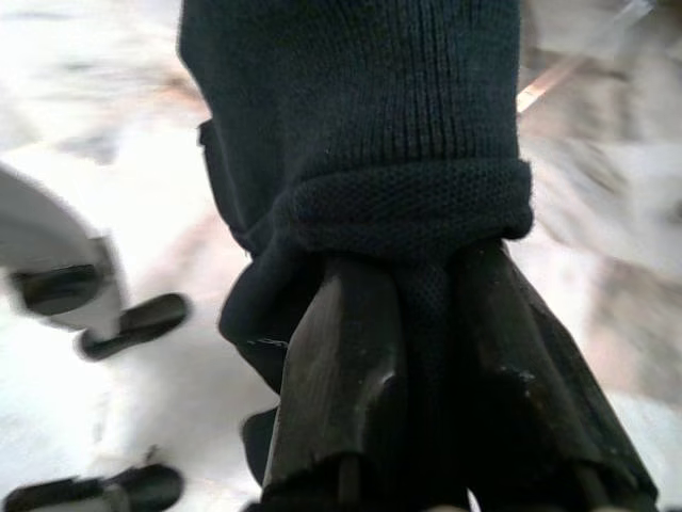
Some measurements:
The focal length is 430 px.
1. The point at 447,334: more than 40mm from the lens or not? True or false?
true
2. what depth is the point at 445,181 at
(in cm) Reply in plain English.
Looking through the camera, the point at 445,181 is about 6.7cm away.
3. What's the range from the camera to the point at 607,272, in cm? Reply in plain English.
The distance from the camera to the point at 607,272 is 94.2cm.
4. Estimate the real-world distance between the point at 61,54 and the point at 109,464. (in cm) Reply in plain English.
The distance of the point at 61,54 from the point at 109,464 is about 78.6cm.
